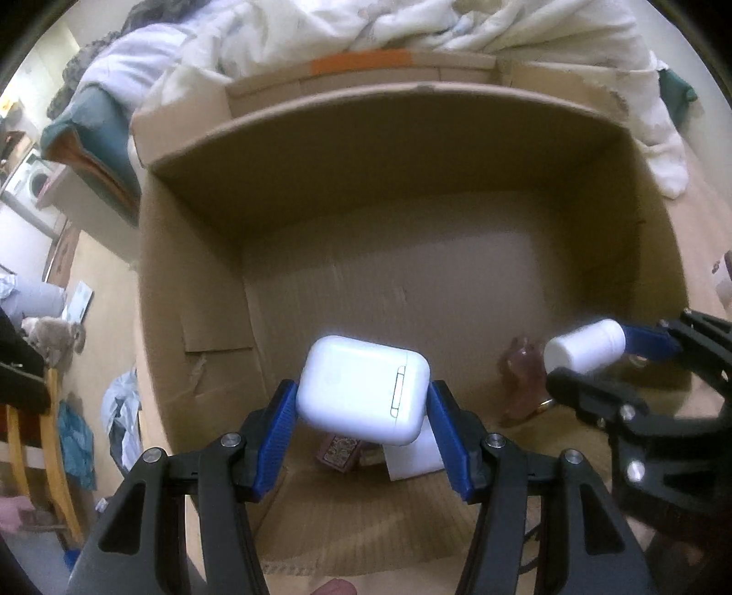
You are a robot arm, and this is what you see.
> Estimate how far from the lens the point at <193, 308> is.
0.116 meters
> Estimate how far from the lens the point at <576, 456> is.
0.060 meters
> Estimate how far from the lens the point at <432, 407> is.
0.107 meters
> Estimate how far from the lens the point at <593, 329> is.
0.107 meters
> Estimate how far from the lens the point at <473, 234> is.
0.188 meters
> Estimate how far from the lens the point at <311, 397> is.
0.104 meters
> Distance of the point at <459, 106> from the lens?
0.097 meters
